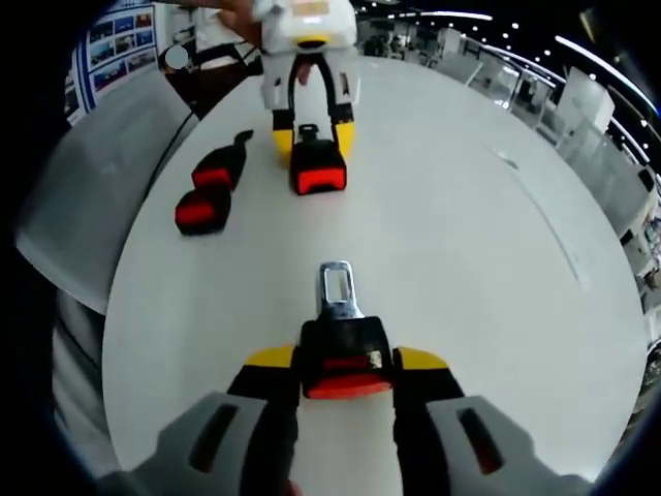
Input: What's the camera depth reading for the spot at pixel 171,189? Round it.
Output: 0.22 m
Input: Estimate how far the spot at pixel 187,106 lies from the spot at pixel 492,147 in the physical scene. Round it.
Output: 0.65 m
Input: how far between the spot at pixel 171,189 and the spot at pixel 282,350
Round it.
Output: 0.26 m
